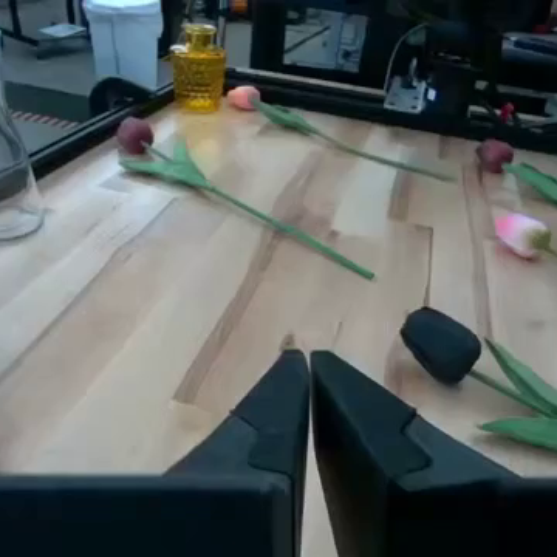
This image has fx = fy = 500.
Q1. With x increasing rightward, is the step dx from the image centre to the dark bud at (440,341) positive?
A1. yes

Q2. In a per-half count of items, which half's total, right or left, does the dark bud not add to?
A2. left

